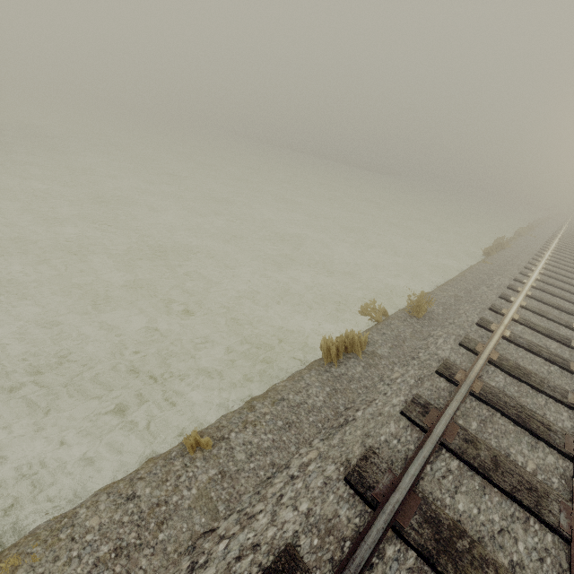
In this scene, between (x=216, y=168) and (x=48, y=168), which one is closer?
(x=48, y=168)

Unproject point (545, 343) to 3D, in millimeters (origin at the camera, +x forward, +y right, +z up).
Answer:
(6848, 6174, -1359)

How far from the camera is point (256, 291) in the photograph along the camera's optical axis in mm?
8781

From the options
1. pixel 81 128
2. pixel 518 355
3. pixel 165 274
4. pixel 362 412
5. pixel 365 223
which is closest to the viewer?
pixel 362 412

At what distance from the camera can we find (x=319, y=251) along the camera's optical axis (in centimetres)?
1297

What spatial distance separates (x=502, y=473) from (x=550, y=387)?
9.38 ft

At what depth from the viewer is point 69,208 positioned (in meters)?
11.1

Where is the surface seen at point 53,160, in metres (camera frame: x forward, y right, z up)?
(15.80, -12.86, 6.99)

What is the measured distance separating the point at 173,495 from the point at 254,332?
4.35 metres

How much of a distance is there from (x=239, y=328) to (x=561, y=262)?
705 inches

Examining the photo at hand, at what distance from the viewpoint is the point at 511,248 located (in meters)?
16.9

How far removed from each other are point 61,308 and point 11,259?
8.76 feet

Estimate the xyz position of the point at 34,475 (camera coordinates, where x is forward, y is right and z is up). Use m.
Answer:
(3.65, -3.21, -2.40)

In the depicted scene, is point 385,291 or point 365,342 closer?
point 365,342

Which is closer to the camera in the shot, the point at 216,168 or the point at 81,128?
the point at 216,168

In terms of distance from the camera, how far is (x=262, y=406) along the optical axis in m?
3.94

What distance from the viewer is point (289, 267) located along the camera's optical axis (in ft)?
35.3

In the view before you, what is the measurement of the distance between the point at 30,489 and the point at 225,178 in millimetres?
21659

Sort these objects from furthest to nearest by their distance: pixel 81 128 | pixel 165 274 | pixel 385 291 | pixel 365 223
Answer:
pixel 81 128 > pixel 365 223 > pixel 385 291 > pixel 165 274

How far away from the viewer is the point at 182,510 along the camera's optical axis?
269 centimetres

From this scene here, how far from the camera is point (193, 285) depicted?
8.30 meters

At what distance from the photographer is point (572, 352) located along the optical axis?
6.78 metres

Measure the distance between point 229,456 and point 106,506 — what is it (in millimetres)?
1179
